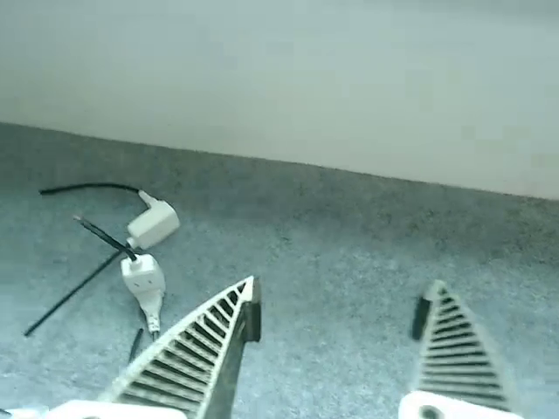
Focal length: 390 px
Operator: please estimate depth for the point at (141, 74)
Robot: About 17.7in.
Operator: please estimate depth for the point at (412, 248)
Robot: About 16.8in.
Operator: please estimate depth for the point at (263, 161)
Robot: About 19.7in.
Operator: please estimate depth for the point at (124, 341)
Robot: About 14.4in.
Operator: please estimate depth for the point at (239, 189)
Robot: About 18.7in.
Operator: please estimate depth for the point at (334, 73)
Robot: About 16.2in.
